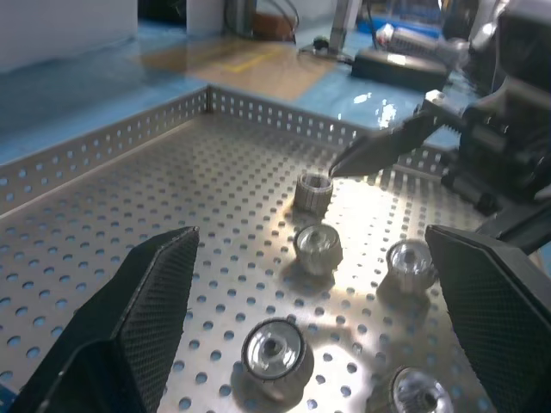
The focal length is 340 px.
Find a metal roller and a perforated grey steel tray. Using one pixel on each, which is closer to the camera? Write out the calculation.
Metal roller: at (276, 353), depth ≈ 19.0 cm
Perforated grey steel tray: at (219, 171), depth ≈ 37.2 cm
Comparison: 19.0 < 37.2
Answer: metal roller
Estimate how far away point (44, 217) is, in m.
0.280
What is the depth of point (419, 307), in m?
0.237
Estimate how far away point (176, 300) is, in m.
0.084
